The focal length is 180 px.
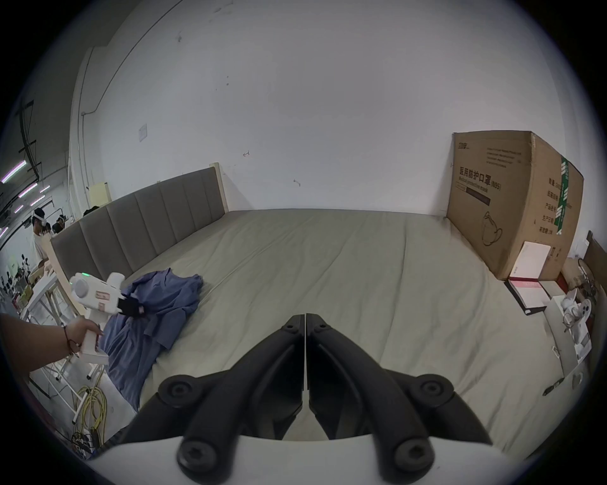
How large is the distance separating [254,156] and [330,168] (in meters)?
0.50

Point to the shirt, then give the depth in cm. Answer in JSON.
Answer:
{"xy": [164, 304], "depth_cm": 42.8}

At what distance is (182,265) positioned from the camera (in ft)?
2.09

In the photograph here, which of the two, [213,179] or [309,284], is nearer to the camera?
[309,284]

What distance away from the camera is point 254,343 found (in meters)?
0.33

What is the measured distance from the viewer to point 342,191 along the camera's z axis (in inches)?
39.56

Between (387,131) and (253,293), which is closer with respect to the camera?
(253,293)

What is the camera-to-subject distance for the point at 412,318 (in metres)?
0.34

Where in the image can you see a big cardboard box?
[511,202]

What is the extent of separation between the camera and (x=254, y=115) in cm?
91.4

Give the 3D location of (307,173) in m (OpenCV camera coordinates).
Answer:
(0.022, -0.413, 1.015)

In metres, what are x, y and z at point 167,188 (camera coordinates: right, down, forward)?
(-0.745, -0.299, 0.774)

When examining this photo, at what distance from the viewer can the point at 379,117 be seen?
0.74m

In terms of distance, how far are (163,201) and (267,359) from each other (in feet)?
3.45

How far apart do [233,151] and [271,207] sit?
1.584 feet

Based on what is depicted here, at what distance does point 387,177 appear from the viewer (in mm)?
889

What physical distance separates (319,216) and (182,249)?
29.37 inches

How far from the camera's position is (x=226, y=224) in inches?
40.09

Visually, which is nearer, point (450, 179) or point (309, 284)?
point (309, 284)
